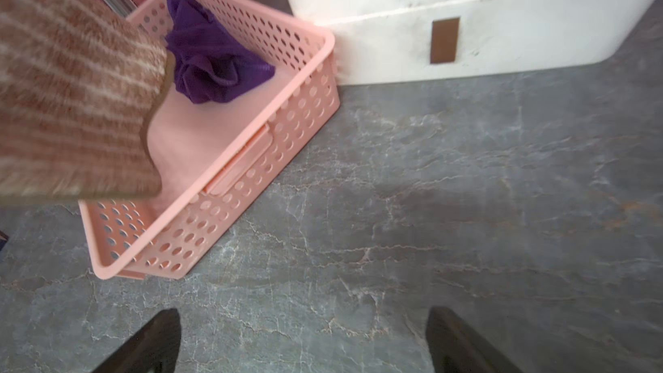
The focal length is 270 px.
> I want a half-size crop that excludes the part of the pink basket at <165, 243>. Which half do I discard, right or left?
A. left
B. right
A
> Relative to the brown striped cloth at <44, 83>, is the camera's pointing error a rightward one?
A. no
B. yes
B
